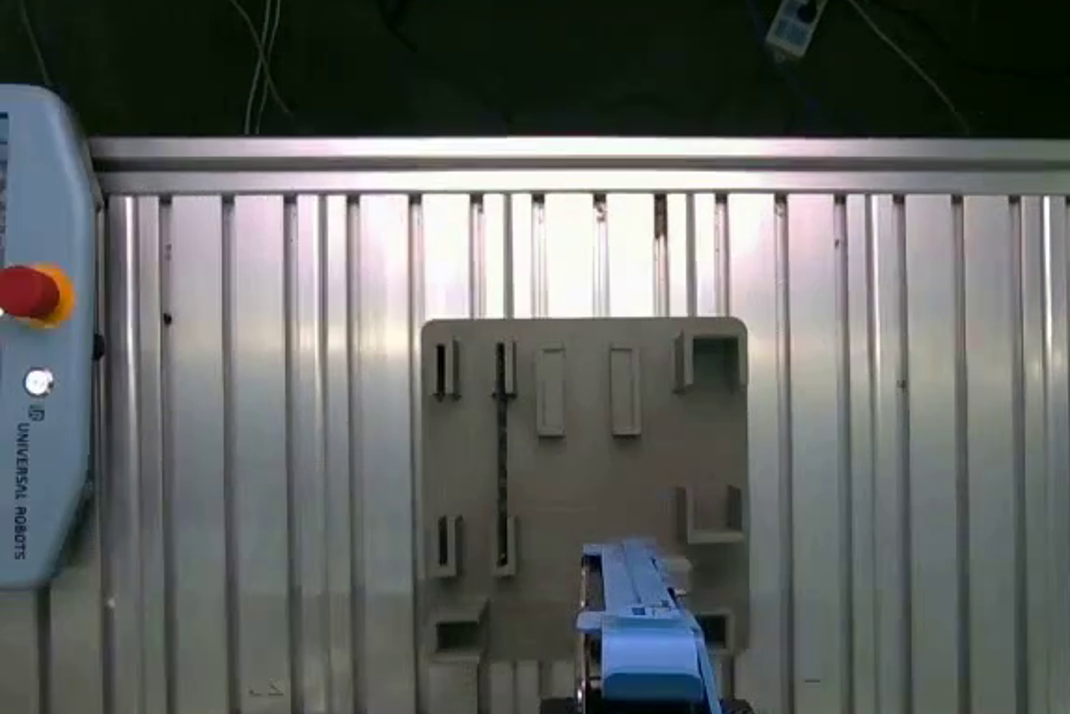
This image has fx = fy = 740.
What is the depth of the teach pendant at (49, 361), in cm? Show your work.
Physical size: about 28.9 cm
Edges: (49, 92), (49, 578)
Size in the image = 578 - 92 = 486 px
Distance = focal length * physical size / size in the image = 740 * 28.9 / 486 = 44.0 cm
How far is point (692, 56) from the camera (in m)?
1.298
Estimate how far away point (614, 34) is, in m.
1.293
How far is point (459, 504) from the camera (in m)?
0.471
